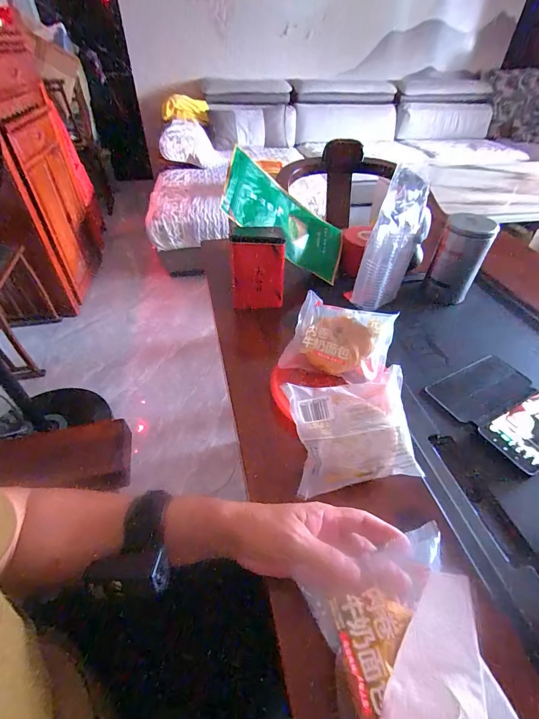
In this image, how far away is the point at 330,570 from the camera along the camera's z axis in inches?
10.70

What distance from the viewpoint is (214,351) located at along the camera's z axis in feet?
4.925

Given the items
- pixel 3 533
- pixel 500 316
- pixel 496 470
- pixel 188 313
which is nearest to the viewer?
pixel 3 533

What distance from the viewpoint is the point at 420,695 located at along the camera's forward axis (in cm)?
20.1

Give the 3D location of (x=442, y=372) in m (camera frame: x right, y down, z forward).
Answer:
(0.276, 0.021, 0.534)

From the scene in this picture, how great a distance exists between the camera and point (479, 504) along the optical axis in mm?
389

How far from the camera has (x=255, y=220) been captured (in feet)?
1.979

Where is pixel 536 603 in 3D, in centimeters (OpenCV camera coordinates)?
(25.3, 23.1, 31.7)

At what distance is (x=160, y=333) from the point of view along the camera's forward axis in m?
1.674

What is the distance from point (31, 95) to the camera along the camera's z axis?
4.967ft

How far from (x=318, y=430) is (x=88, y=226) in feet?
7.669

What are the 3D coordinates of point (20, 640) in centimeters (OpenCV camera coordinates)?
(-17.9, 20.1, 24.0)

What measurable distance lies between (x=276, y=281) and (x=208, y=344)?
3.310 ft

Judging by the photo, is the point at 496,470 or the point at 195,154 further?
the point at 195,154

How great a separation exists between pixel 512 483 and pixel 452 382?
16.0 cm

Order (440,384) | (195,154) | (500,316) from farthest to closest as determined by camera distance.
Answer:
(195,154)
(500,316)
(440,384)

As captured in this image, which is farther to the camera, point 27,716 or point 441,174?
point 441,174

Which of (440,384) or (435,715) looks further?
(440,384)

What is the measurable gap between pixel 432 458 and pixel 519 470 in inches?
4.04

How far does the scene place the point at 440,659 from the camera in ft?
0.689

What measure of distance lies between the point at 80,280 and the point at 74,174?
73.3 cm

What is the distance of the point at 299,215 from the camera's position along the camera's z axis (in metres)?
0.721
